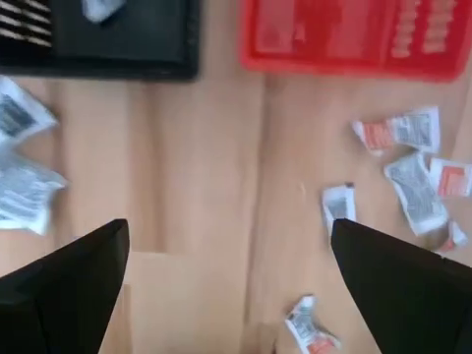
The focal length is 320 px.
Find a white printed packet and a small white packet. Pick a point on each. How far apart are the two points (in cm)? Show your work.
White printed packet: pixel (411, 129), depth ≈ 21.5 cm
Small white packet: pixel (406, 173), depth ≈ 22.8 cm
Offset in the image plane ≈ 3.0 cm
Depth offset = 22.8 - 21.5 = 1.3 cm
Total distance = sqrt(offset in the image plane^2 + depth offset^2) = sqrt(3.0^2 + 1.3^2) = 3.3 cm
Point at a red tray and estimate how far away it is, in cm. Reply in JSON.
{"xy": [404, 38], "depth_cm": 19.2}
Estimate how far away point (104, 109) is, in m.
0.22
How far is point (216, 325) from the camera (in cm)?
26.8
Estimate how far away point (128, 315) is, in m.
0.27
